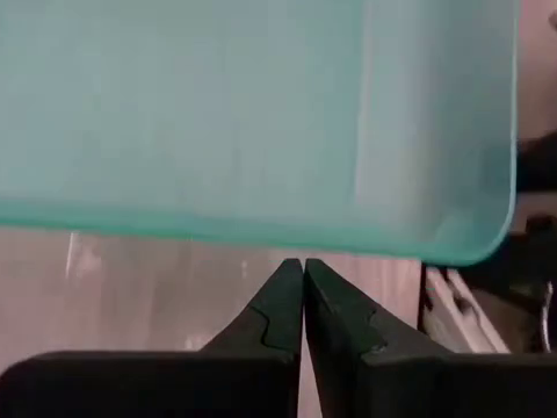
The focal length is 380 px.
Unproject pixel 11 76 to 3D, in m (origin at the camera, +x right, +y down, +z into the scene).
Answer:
(-0.087, -0.043, 0.119)

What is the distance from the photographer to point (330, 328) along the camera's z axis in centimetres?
7.5

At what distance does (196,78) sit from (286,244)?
0.239 ft

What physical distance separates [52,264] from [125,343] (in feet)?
0.121

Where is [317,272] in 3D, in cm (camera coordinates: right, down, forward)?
(0.9, 1.6, 9.3)

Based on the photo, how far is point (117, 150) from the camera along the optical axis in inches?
5.09

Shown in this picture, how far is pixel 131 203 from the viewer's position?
5.13 inches

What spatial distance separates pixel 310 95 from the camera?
0.524ft

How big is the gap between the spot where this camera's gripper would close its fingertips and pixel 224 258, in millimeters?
43

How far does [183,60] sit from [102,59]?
0.028 metres

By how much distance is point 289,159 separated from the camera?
15.4 cm

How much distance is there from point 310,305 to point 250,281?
2.36 inches

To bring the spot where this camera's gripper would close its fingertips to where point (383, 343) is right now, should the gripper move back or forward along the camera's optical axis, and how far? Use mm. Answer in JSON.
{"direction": "back", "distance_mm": 49}

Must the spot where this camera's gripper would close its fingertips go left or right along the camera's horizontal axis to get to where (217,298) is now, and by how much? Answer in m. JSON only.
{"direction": "left", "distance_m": 0.031}

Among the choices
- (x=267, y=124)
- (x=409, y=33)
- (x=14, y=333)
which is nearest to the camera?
(x=14, y=333)

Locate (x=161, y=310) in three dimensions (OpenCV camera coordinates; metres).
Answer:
(-0.042, 0.037, 0.134)

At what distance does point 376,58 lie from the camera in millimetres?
183

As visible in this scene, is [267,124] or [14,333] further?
[267,124]

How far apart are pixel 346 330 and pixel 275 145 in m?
0.099

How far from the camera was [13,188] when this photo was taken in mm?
119

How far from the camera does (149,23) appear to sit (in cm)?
13.7

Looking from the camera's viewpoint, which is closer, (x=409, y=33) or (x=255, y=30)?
(x=255, y=30)

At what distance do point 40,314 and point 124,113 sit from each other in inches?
2.87

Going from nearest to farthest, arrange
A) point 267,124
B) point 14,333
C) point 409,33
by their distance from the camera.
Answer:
point 14,333, point 267,124, point 409,33

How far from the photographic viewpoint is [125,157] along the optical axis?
0.427 feet

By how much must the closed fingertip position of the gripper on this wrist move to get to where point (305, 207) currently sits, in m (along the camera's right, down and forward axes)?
(0.003, -0.021, 0.047)

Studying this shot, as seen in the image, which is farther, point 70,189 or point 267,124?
point 267,124
